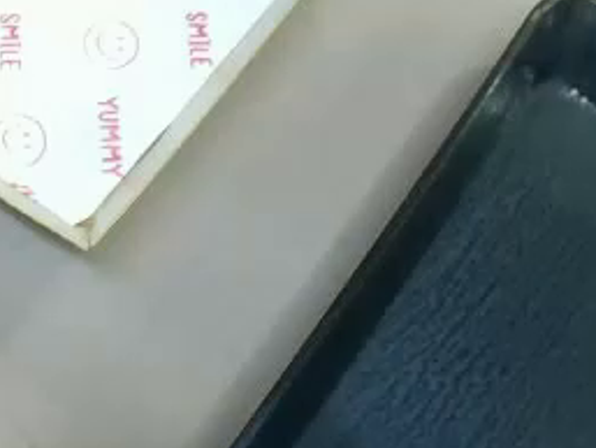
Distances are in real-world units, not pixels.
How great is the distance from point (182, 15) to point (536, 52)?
0.121 m

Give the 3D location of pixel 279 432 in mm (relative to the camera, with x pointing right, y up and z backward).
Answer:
(-5, -59, -232)

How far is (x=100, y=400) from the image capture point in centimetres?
23.9

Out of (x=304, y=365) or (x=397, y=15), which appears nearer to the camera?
(x=304, y=365)

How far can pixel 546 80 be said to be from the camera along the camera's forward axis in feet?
0.958

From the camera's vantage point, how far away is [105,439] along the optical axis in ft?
0.777

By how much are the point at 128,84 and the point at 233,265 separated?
6.6cm

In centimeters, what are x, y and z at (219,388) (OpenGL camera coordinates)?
(-2.3, -4.9, -24.7)

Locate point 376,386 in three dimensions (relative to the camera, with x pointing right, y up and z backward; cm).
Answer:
(2.4, -4.9, -25.4)

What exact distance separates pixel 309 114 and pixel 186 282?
0.068 meters

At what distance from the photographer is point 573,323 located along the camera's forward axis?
0.899ft

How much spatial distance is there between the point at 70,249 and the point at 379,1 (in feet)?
0.446

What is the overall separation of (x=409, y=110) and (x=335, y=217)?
47mm

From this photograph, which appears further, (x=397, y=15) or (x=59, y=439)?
(x=397, y=15)

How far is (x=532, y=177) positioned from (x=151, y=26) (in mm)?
137

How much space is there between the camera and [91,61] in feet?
0.853

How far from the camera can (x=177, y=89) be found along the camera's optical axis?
265mm

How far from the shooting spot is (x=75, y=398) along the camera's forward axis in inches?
9.36

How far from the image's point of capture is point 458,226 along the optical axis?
0.892 ft

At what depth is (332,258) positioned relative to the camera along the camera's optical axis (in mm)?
264
